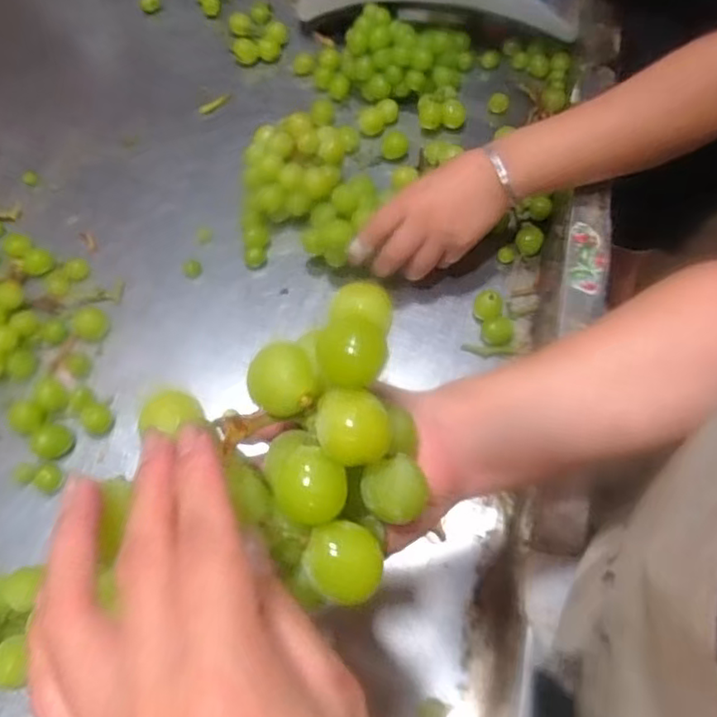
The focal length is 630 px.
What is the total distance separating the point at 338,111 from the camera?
0.682m

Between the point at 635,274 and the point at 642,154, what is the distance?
0.472 meters

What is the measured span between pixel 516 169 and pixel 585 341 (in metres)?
0.226

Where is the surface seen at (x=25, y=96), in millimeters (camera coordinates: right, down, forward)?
(-404, -318, 718)

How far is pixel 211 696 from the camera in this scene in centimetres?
15.7

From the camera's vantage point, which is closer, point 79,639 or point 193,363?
point 79,639

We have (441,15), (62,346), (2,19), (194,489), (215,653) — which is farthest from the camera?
(2,19)

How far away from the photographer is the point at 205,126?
708mm

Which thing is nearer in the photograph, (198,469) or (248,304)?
(198,469)

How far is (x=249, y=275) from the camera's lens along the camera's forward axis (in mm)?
598

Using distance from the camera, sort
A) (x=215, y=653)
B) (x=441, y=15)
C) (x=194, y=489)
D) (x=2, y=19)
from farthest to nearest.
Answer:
(x=2, y=19) → (x=441, y=15) → (x=194, y=489) → (x=215, y=653)

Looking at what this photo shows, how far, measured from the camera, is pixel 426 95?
2.183ft

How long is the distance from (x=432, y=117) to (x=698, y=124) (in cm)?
27.0

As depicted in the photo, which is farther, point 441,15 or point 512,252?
point 441,15

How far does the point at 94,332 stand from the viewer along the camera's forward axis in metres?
0.552

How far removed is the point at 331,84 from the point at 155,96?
21.6cm

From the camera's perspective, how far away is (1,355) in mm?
525

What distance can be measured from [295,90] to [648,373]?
53.4 centimetres

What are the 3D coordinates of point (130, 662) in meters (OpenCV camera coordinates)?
(-0.060, 0.079, 0.171)

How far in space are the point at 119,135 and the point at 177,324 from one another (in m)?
0.297

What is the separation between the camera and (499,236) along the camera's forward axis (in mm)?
612

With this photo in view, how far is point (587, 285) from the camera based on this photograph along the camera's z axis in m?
0.489

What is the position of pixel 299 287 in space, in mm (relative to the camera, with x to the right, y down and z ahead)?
(-56, -69, 588)
